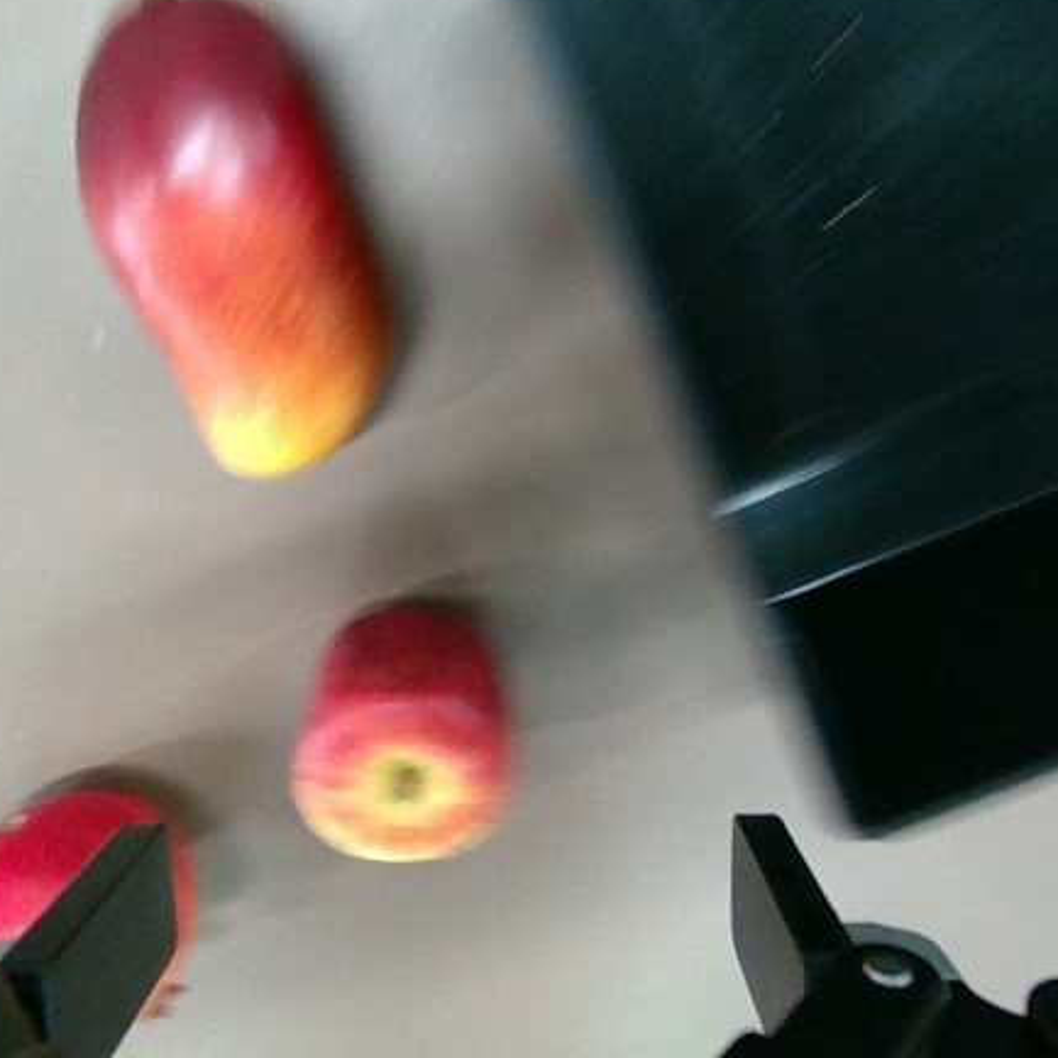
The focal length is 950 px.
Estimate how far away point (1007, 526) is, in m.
0.314
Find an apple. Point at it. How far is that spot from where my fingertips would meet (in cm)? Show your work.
Where the fingertips would meet: at (458, 840), depth ≈ 16.4 cm
Apple: at (404, 751), depth ≈ 27.1 cm
Forward = object depth - fingertip depth = 27.1 - 16.4 = 10.7 cm
Right of the fingertips ≈ -2.2 cm
Down from the fingertips ≈ 1.5 cm
Straight-line distance = √(forward² + right² + down²) = √(10.7² + (-2.2)² + 1.5²) = 11.0 cm
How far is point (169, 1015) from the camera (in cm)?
38.7
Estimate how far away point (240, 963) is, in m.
0.378
